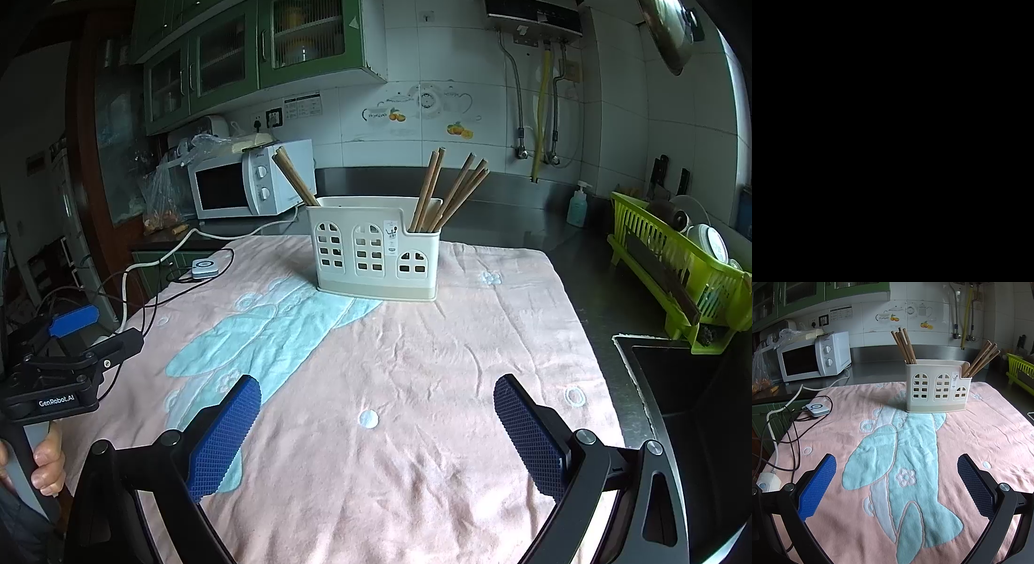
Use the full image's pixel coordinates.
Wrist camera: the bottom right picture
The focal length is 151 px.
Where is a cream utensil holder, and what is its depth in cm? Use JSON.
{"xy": [937, 387], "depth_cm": 39.6}
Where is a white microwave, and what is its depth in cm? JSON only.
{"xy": [812, 357], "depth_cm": 73.2}
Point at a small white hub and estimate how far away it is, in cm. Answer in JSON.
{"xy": [817, 408], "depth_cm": 43.0}
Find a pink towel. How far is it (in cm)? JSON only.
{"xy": [993, 440], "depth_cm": 32.0}
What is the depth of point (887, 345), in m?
1.06
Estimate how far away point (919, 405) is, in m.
0.43
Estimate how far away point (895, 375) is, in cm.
77.5
